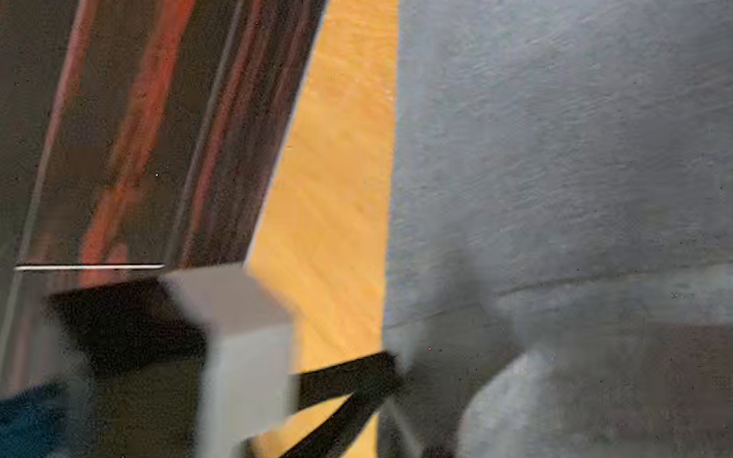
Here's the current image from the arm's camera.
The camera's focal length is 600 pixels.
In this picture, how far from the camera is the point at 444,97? That's 0.271 meters.
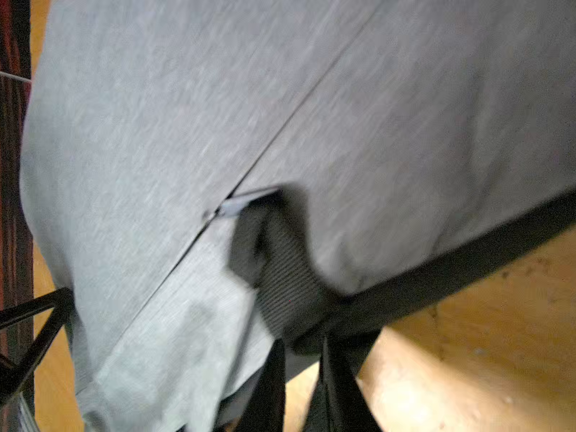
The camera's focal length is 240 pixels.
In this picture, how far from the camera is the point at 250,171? That's 0.109 meters.
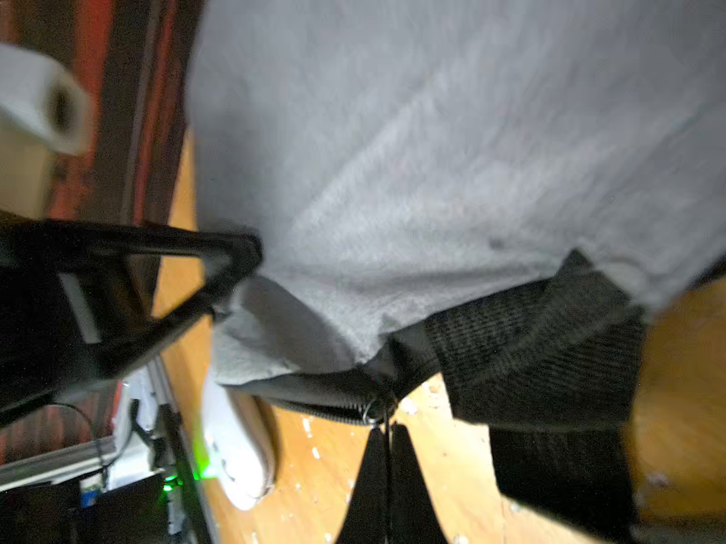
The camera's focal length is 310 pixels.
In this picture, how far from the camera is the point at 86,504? That's 0.261 meters.
